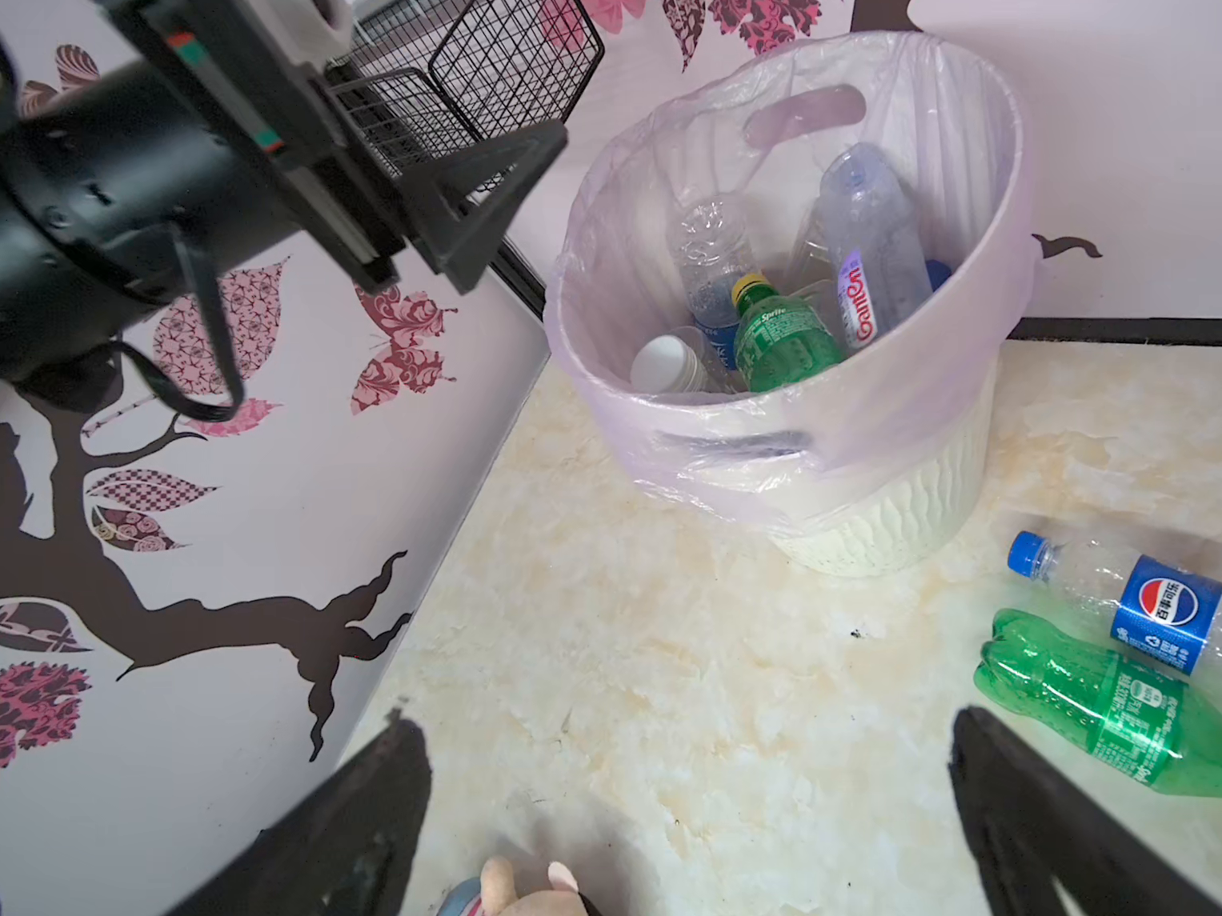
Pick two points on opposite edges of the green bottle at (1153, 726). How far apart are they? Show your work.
True size ≈ 5.9 cm
Opposite edges: (1127, 774), (1179, 680)
Size in the image = √((1179 − 1127)² + (774 − 680)²) = 107 px
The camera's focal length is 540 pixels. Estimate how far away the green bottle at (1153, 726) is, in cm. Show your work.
Distance = focal length × true size ÷ size in the image = 540 × 5.9 ÷ 107 = 29.8 cm
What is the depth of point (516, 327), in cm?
84.9
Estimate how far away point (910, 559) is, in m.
0.443
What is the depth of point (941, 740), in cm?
39.2
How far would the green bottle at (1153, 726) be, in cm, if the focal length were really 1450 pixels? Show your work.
Distance = focal length × true size ÷ size in the image = 1450 × 5.9 ÷ 107 = 80.0 cm
